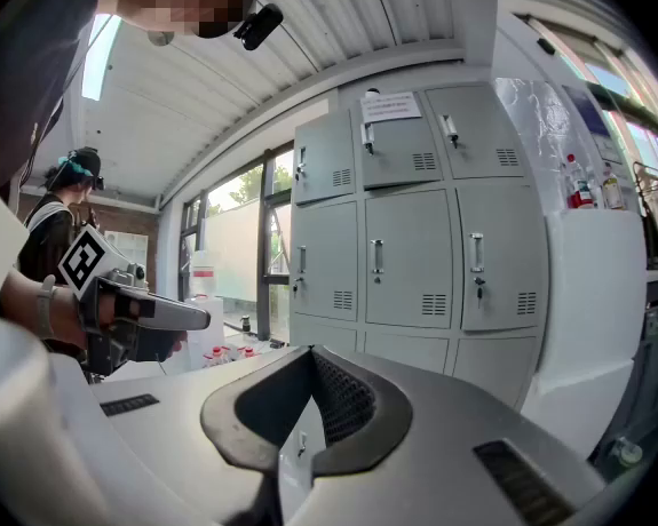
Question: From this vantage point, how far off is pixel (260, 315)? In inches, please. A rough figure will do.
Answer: 67

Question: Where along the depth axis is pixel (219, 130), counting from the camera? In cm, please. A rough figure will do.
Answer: 149

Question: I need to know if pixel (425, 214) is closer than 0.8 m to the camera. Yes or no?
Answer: Yes

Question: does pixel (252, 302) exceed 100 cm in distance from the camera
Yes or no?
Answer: Yes

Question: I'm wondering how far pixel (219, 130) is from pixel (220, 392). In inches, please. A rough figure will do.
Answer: 98

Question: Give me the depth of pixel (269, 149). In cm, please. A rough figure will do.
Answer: 166

